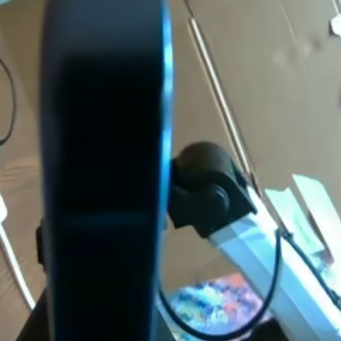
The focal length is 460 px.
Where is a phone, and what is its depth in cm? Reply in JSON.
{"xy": [106, 149], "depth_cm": 4.9}
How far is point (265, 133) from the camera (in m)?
1.041
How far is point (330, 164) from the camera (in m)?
1.022
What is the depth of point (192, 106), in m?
1.066
